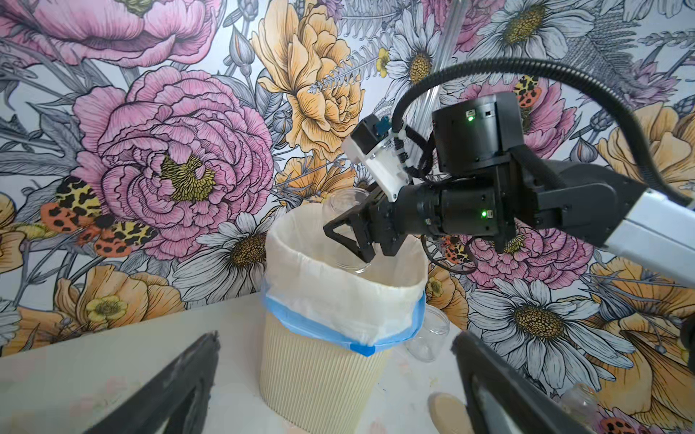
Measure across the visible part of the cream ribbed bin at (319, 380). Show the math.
Physical size ≈ 17.8 cm
Opposite edges: (261, 364), (368, 397)
Size in the image = √((368 - 261)² + (397 - 364)²) = 112 px
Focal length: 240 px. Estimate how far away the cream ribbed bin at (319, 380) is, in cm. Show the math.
Distance from the camera = focal length × physical size / size in the image = 240 × 17.8 / 112 = 38.1 cm
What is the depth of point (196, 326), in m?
0.53
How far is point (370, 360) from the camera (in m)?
0.34
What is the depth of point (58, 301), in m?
0.42
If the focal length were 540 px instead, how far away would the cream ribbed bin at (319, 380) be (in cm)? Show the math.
Distance from the camera = focal length × physical size / size in the image = 540 × 17.8 / 112 = 85.8 cm
